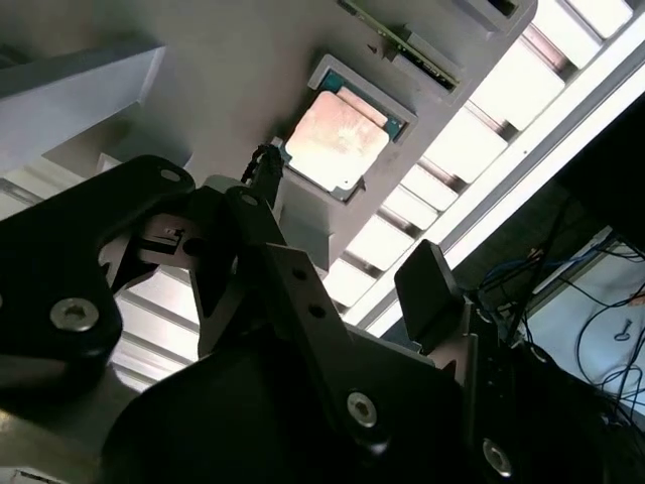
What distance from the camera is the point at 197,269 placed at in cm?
10.9

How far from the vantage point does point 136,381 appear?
1.109ft

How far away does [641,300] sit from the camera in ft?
3.824

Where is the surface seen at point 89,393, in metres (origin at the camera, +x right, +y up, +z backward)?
(-0.037, -0.025, -0.063)

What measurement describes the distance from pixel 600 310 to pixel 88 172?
1.404m

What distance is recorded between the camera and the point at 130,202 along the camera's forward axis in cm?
9.1

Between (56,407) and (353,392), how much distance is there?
46mm

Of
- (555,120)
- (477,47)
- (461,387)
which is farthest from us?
(555,120)

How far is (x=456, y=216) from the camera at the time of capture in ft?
0.824

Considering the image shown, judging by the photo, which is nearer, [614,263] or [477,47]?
[477,47]

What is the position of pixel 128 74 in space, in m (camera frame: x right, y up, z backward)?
(-0.085, 0.072, -0.174)

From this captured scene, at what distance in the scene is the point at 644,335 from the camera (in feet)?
4.131

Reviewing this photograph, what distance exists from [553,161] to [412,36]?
0.397 feet

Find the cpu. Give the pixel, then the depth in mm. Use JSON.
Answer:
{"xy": [333, 141], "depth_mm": 204}

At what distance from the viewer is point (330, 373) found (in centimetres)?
6.9

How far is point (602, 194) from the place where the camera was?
3.201ft

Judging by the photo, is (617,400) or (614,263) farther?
(617,400)

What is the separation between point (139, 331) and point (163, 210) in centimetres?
24.5
